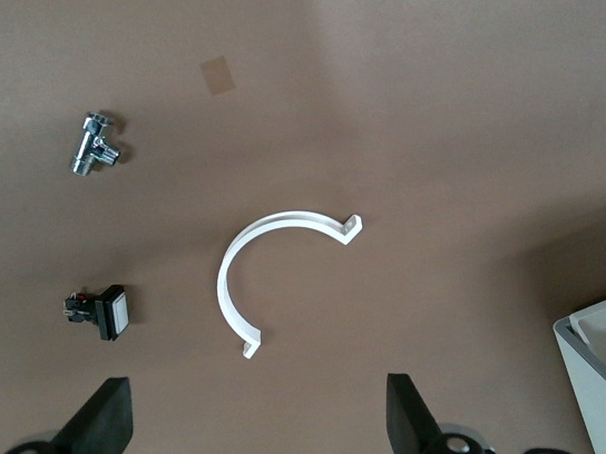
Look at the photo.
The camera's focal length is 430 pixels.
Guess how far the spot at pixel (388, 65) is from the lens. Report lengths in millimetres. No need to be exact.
392mm
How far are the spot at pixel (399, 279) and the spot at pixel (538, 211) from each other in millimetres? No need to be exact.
160mm
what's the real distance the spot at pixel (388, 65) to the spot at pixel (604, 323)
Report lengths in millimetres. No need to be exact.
376mm
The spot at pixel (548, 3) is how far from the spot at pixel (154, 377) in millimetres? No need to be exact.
557mm
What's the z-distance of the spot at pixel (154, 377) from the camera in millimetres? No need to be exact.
506mm
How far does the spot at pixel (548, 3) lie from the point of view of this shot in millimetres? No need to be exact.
382mm
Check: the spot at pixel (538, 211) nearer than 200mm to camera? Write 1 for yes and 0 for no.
0
